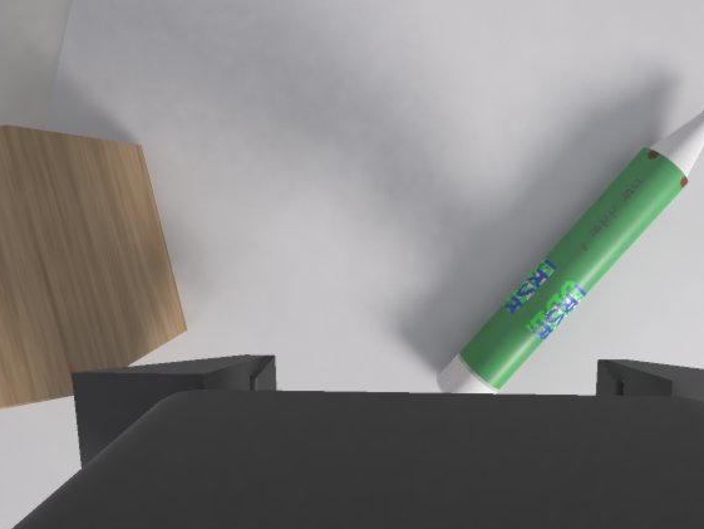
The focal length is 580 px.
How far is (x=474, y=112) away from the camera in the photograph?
0.168m

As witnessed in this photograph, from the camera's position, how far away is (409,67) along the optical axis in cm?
16.9

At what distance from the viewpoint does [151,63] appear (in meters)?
0.178

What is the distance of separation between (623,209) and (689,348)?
0.054 m

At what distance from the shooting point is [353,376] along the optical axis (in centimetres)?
18.3

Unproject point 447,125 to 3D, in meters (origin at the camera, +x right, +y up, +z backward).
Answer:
(0.028, 0.042, -0.170)

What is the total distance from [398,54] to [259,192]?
0.059 metres

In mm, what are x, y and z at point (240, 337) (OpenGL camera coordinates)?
(-35, -23, -186)

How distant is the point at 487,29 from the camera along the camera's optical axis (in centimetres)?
16.5

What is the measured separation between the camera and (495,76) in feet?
0.544

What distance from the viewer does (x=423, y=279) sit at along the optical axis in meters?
0.177

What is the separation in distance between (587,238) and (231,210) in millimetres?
106

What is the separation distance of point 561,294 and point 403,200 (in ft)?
0.178

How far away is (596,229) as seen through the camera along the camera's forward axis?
154mm
